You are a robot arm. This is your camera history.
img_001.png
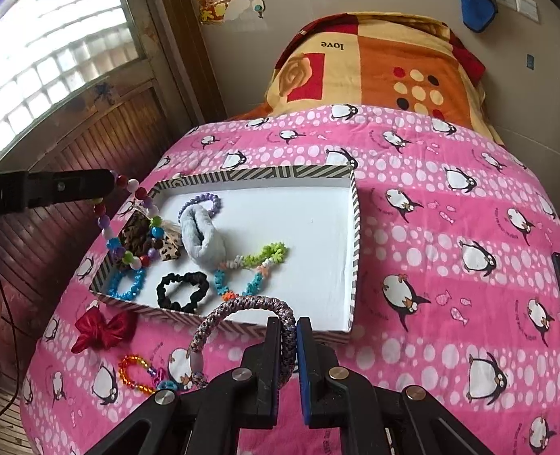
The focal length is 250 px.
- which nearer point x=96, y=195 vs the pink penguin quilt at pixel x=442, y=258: point x=96, y=195
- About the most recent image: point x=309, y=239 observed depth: 28.8 cm
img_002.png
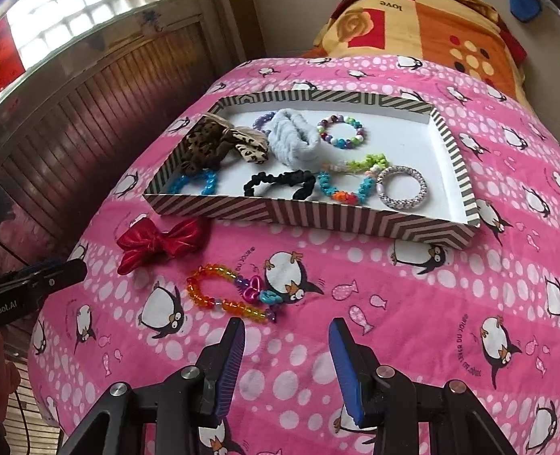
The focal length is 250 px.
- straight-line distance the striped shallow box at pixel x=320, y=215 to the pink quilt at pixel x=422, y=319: 11.6 cm
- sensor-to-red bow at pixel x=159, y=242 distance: 22.3 cm
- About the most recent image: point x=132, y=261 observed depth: 20.4 cm
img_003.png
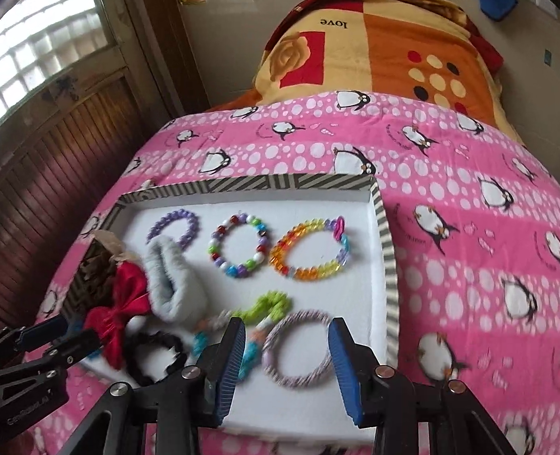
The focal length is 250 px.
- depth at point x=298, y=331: 17.9 cm
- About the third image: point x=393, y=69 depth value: 34.7 cm
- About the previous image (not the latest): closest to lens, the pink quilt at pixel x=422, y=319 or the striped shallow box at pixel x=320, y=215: the pink quilt
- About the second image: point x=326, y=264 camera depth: 19.9 cm
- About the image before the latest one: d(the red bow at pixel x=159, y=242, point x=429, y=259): 24.9 cm
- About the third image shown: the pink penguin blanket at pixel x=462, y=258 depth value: 19.3 cm
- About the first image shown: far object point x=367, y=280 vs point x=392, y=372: point x=367, y=280
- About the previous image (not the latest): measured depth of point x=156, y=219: 27.1 cm
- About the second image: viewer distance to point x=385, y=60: 38.7 cm
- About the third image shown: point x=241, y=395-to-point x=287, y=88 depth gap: 25.9 cm
